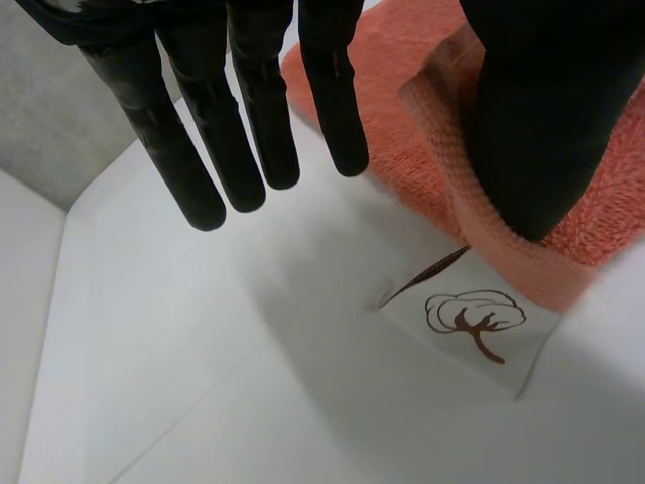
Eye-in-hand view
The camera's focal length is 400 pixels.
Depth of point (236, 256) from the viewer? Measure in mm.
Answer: 255 millimeters
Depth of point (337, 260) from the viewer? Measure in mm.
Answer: 199 millimeters
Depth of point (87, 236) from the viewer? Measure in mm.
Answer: 476 millimeters
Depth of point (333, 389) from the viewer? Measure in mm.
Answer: 158 millimeters
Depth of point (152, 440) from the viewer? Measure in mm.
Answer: 202 millimeters
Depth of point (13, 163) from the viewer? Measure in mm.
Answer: 571 millimeters
